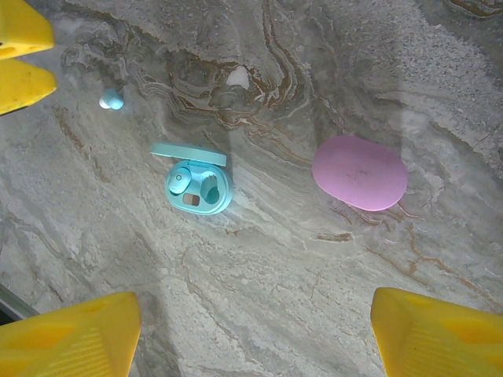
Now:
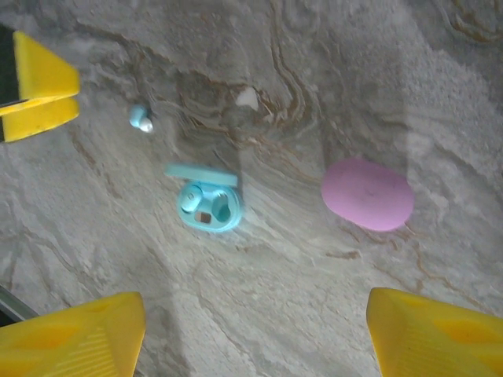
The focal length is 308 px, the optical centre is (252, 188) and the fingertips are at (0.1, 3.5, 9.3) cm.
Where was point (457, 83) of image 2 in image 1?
[453, 58]
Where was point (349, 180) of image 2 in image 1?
[341, 158]
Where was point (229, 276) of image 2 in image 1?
[219, 260]
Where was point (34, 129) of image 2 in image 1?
[11, 104]
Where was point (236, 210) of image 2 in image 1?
[226, 191]
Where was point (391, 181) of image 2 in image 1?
[384, 158]
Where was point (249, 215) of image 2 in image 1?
[239, 197]
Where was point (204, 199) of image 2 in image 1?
[193, 181]
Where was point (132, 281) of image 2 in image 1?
[120, 267]
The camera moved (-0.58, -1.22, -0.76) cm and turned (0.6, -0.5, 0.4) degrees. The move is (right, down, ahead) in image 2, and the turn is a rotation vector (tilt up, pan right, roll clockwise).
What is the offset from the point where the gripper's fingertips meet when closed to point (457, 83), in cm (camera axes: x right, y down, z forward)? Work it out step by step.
Match in image 1: (453, 58)
Lens distortion: small
With the camera's turn undone = (453, 58) rotated by (-0.6, 0.5, -0.4) degrees = (455, 60)
Shift in y = 60 - 83 = -23 px
Pixels from centre = 60 - 188 = -128 px
Depth = (focal length · move down - pixels from centre · move ahead) / shift = (308 · (-1.22) - (-128) · (-0.76)) / (-23) = (-375.76 - 97.28) / (-23) = -473.04 / (-23) = 20.6 cm
Right of the camera ≈ 13.9 cm
Down from the camera ≈ -7.1 cm
Offset = (right, down, depth) - fingertips = (13.9, -7.1, 20.6) - (0.1, 3.5, 9.3) = (13.8, -10.6, 11.3) cm
Between the fingers? no
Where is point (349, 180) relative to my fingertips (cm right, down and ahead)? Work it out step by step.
Match in image 1: (341, 158)
Lens distortion: small
With the camera's turn undone = (341, 158) rotated by (-0.6, 0.5, -0.4) degrees = (344, 161)
Shift in y = 161 - 180 = -19 px
Pixels from centre = 161 - 188 = -27 px
Depth = (focal length · move down - pixels from centre · move ahead) / shift = (308 · (-1.22) - (-27) · (-0.76)) / (-19) = (-375.76 - 20.52) / (-19) = -396.28 / (-19) = 20.9 cm
Right of the camera = (x - centre x) · depth / focal length = (349 - 252) · 20.9 / 308 = 6.6 cm
Down from the camera = (y - centre y) · depth / focal length = (180 - 188) · 20.9 / 308 = -0.5 cm
Offset = (right, down, depth) - fingertips = (6.6, -0.5, 20.9) - (0.1, 3.5, 9.3) = (6.5, -4.0, 11.6) cm
Between the fingers? no
